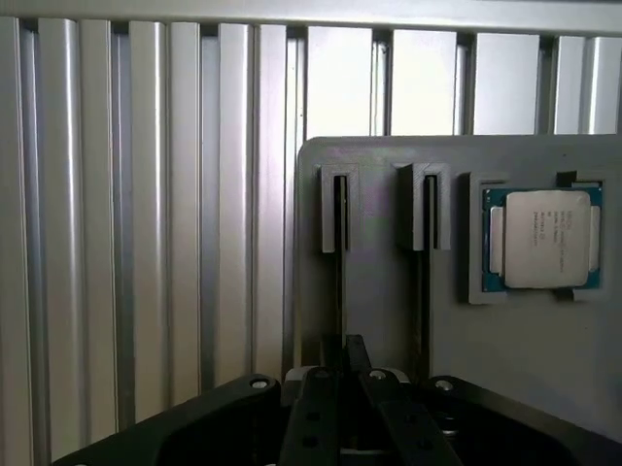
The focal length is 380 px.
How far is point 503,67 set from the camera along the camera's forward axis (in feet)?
0.58

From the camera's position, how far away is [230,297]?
181 millimetres

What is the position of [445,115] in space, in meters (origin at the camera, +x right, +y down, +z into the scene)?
(0.063, -0.057, 0.178)

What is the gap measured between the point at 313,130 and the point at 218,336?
0.350 ft

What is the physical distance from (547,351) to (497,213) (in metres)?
0.07

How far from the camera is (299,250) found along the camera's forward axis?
176mm

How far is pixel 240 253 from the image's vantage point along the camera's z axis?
0.18 meters

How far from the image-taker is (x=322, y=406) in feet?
0.30

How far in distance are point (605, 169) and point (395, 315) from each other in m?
0.12

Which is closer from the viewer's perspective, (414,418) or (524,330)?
(414,418)

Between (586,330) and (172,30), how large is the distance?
0.782 feet

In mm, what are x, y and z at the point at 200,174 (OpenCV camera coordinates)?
(-51, -29, 178)

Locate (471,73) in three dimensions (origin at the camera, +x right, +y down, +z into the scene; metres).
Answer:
(0.077, -0.078, 0.180)

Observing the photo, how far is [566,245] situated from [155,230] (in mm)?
182

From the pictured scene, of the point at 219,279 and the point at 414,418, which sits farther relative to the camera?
the point at 219,279

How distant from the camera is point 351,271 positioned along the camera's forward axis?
6.84 inches

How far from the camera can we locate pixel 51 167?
17.4 cm

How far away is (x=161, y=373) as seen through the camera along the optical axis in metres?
0.18

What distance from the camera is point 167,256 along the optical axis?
7.07 inches

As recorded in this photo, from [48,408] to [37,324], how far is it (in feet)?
0.13
